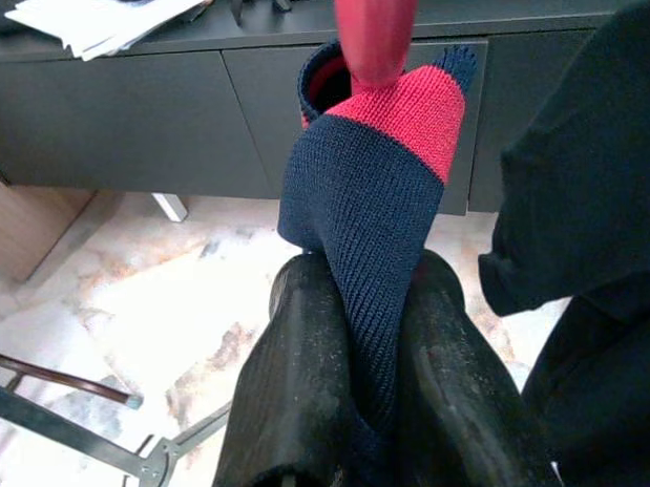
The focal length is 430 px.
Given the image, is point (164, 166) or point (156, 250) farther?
point (156, 250)

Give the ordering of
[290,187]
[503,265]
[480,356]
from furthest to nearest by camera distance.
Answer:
[503,265] → [290,187] → [480,356]

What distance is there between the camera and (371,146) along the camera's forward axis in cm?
6.9

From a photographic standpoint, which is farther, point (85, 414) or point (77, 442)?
point (85, 414)

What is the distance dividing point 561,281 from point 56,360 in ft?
3.592

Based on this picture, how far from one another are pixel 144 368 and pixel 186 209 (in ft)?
1.574

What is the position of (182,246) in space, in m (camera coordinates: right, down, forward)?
(-0.386, 0.007, 1.142)

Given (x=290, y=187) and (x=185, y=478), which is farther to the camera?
(x=185, y=478)

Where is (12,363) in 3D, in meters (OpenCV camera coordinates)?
(-0.610, 0.235, 0.822)

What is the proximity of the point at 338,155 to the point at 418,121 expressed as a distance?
0.014 meters

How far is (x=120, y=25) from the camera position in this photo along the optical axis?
25.67 inches

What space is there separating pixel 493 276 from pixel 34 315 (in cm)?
118.7

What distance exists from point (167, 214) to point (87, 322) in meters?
0.342

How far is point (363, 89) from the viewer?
0.069 m

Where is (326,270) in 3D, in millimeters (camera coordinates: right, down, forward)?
(0, 5, 74)

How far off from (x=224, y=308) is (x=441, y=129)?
3.180 ft

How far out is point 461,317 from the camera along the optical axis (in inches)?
2.56

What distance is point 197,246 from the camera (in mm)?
1130

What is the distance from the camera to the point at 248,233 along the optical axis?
112.3 centimetres

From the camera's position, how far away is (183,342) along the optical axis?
0.951 m

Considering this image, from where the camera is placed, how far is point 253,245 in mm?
1094

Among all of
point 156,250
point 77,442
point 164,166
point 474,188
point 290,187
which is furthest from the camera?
point 156,250

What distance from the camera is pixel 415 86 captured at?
0.230 ft
